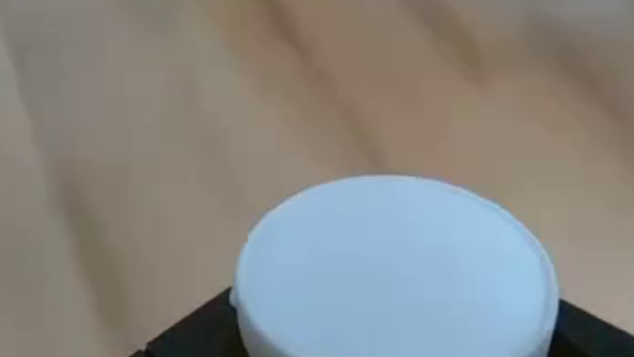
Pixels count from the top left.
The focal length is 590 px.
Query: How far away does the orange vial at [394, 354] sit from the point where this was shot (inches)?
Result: 2.9 in from the camera.
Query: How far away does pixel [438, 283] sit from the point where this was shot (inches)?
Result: 3.2 in from the camera.
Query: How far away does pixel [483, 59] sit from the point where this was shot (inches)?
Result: 12.3 in from the camera.
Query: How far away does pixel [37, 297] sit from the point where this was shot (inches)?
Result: 8.7 in from the camera.
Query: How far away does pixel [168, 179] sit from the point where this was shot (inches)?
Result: 10.1 in from the camera.
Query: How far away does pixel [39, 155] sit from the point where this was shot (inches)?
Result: 10.1 in from the camera.
